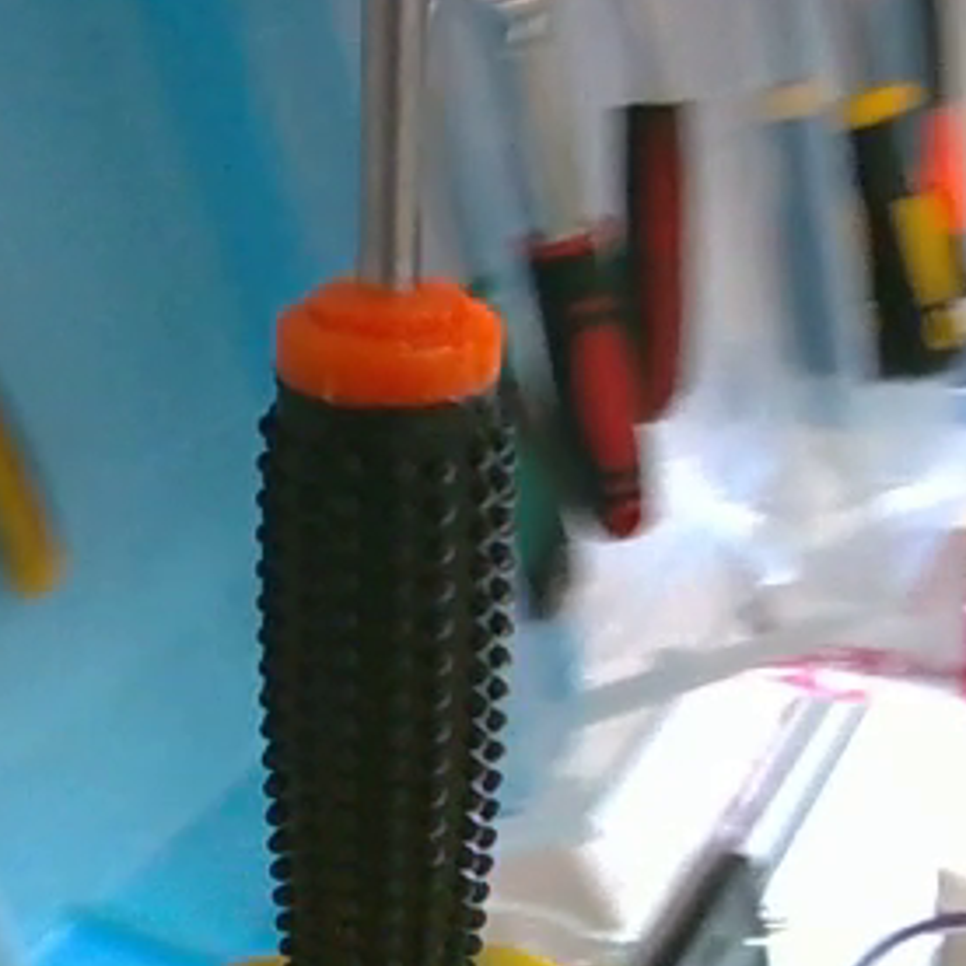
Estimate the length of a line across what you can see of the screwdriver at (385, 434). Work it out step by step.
Real size: about 1.3 cm
Opposite edges: (264, 434), (509, 434)
Size in pixels = 509 - 264 = 245 px
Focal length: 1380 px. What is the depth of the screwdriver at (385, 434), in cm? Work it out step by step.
Depth = focal length * real size / size in pixels = 1380 * 1.3 / 245 = 7.3 cm
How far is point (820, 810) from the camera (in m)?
0.62
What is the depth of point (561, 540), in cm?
25.4
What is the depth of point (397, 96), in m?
0.07
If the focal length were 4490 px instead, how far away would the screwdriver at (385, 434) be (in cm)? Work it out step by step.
Depth = focal length * real size / size in pixels = 4490 * 1.3 / 245 = 23.8 cm
